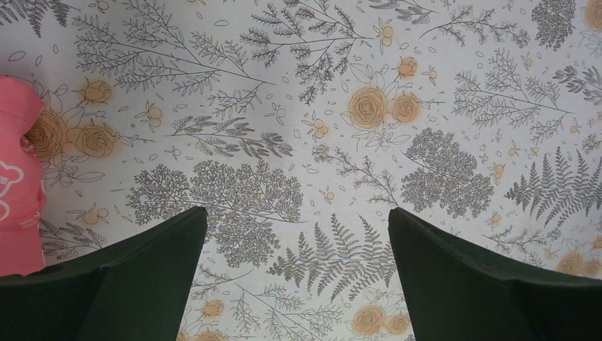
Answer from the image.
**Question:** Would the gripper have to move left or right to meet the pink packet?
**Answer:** Left

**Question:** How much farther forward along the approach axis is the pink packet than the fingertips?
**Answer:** 76 mm

